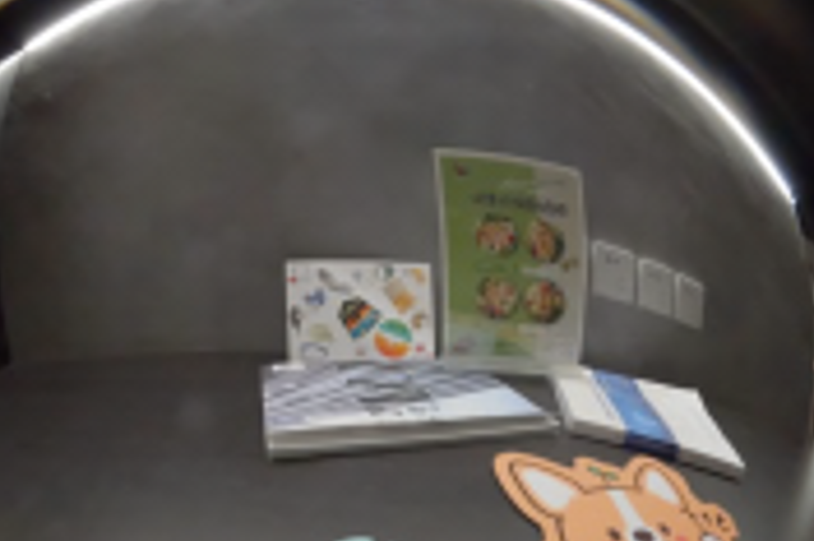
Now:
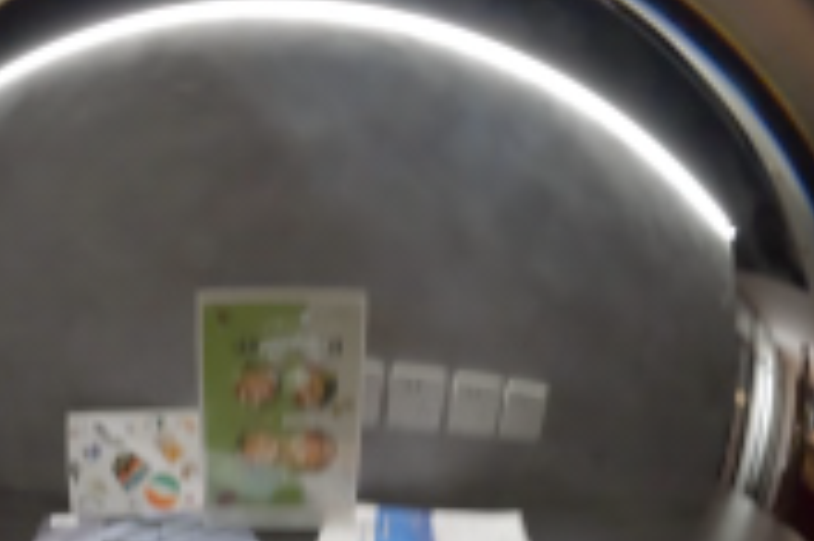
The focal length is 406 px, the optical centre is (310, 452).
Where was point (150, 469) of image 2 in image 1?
[380, 316]
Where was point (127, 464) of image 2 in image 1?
[355, 310]
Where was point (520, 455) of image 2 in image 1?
[688, 342]
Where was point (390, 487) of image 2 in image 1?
[595, 353]
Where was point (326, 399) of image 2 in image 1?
[556, 256]
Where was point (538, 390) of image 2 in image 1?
[698, 286]
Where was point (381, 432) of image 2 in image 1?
[588, 299]
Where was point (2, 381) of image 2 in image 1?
[190, 242]
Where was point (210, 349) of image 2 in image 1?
[451, 197]
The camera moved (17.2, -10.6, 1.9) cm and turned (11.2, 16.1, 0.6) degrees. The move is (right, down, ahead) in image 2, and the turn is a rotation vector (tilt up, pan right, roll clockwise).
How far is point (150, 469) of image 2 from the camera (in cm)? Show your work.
Same point in image 1: (380, 316)
Lens distortion: too large to triangulate
Depth by eye ≈ 56.2 cm
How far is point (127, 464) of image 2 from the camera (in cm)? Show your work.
Same point in image 1: (355, 310)
Lens distortion: too large to triangulate
Depth by eye ≈ 55.2 cm
